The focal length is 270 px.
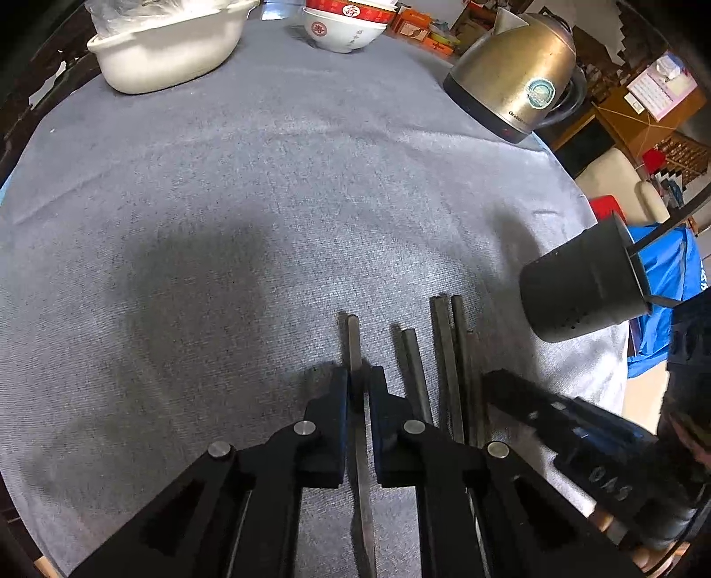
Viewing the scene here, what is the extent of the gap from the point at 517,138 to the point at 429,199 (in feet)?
0.892

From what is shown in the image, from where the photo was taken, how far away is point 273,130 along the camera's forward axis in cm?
16.3

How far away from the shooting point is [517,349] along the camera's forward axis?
17.3cm

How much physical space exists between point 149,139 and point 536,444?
36.7cm

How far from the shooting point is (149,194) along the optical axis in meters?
0.120

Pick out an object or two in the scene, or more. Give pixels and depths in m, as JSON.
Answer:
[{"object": "chopstick", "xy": [355, 347], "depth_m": 0.133}]

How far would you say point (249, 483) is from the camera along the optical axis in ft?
0.203

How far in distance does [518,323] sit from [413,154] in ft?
0.525

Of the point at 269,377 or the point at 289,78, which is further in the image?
the point at 289,78

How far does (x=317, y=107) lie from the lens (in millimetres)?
186

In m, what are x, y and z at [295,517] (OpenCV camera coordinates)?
(-0.014, 0.050, 0.049)

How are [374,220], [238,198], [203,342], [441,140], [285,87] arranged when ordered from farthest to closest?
[441,140] → [285,87] → [374,220] → [238,198] → [203,342]

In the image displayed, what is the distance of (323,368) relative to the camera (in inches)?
4.97

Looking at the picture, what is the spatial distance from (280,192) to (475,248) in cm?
14.1

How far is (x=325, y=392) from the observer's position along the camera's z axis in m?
0.123

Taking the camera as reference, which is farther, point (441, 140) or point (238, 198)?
point (441, 140)

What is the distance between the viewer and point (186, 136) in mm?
140

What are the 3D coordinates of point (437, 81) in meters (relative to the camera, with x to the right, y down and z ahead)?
(0.126, -0.344, 0.300)
